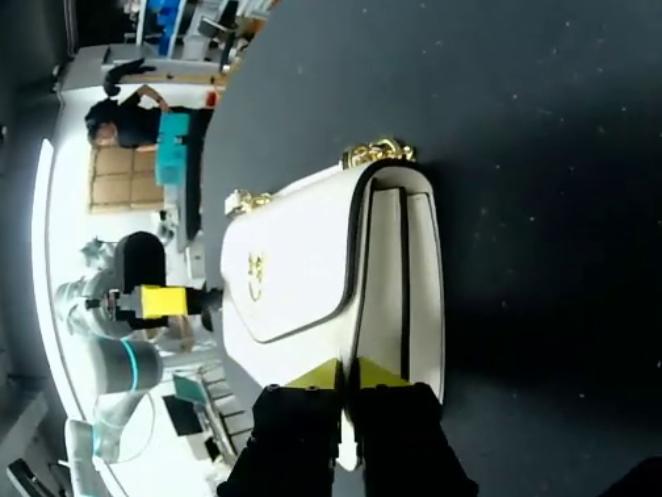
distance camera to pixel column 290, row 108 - 24 centimetres
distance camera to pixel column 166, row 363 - 151 centimetres
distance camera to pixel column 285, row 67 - 25 centimetres
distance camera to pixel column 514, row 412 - 8 centimetres
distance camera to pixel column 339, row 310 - 10 centimetres
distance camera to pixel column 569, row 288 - 7 centimetres
